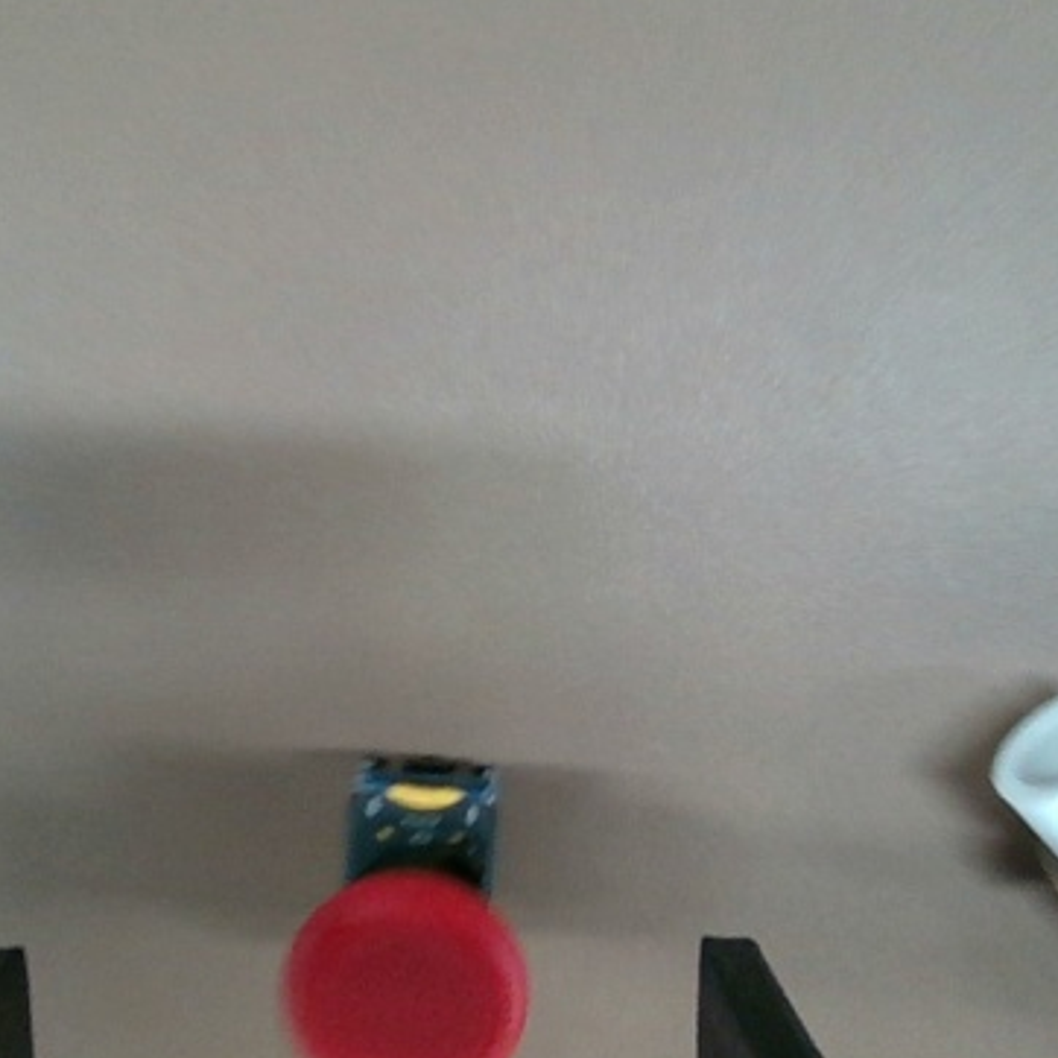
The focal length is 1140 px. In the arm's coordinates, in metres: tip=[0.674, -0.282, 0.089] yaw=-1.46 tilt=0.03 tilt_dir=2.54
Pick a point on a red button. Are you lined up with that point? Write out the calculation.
Red button: at (407, 989)
Going straight down, the gripper lands at: (377, 931)
Gap right in the image ≈ 0.005 m
Gap up in the image ≈ -0.009 m
Image right, in the arm's axes = (cos(yaw), sin(yaw)) = (cos(-1.46), sin(-1.46)) = (0.111, -0.994)
Image up, in the arm's axes = (-sin(yaw), cos(yaw)) = (0.994, 0.111)
Move = gap right × image right + gap up × image up = 0.005 × (0.111, -0.994) + (-0.009) × (0.994, 0.111) = (-0.008, -0.006) m
Goal = tip + move = (0.674, -0.282) + (-0.008, -0.006) = (0.666, -0.288) m
Length of the move = √((-0.008)² + (-0.006)²) = 0.010 m
Lined up (within 0.02 m)? 0.010 < 0.02, so yes
